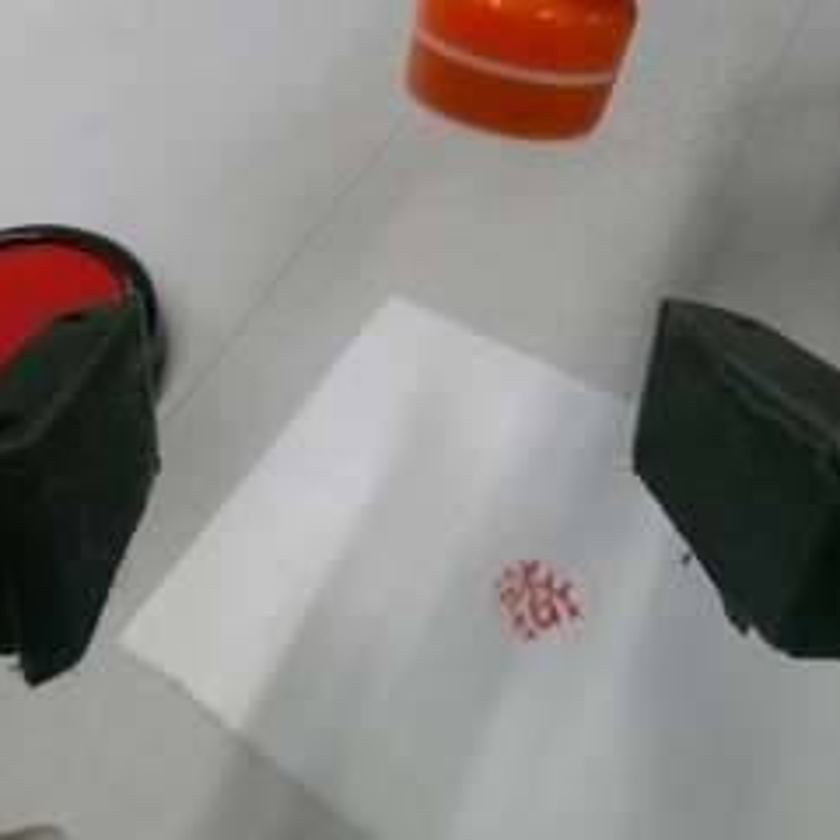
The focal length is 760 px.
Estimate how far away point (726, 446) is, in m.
0.09
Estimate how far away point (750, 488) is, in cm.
8.5
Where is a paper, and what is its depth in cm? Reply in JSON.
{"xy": [432, 614], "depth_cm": 15.2}
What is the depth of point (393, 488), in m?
0.17
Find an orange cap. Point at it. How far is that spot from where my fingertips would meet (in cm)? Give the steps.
Where the fingertips would meet: pixel (380, 387), depth ~ 10.8 cm
Orange cap: pixel (512, 61), depth ~ 8.7 cm
Forward = object depth - fingertip depth = 8.7 - 10.8 = -2.1 cm
Right of the fingertips ~ 1.4 cm
Down from the fingertips ~ -3.7 cm
Straight-line distance = sqrt(forward**2 + right**2 + down**2) = sqrt((-2.1)**2 + 1.4**2 + (-3.7)**2) = 4.5 cm
